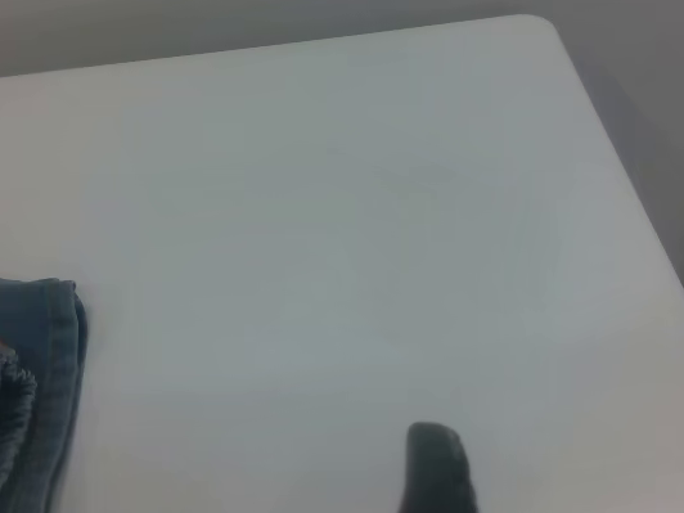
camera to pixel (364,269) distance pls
approximately 54.0 centimeters
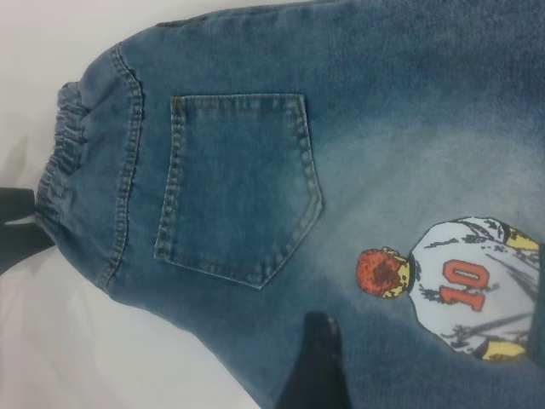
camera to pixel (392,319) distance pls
approximately 27.3 centimeters
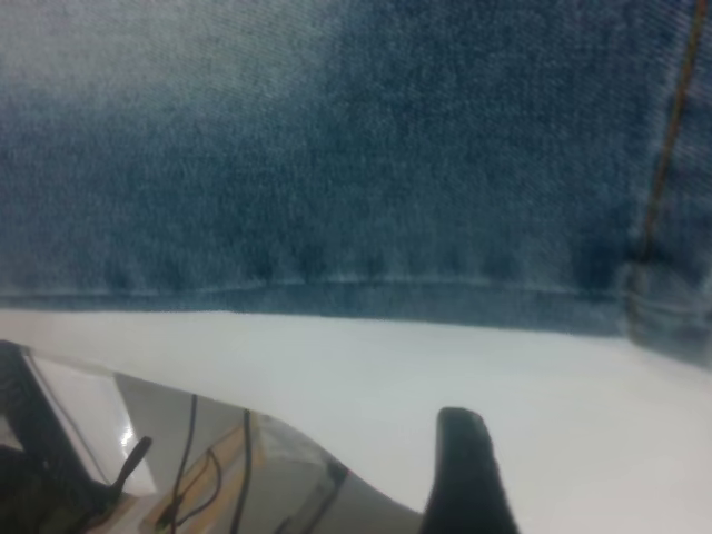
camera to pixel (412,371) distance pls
approximately 19.3 centimeters
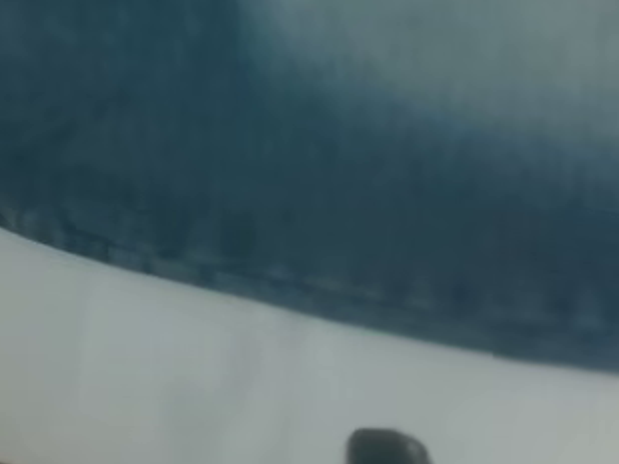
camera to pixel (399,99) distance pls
approximately 37.8 centimeters
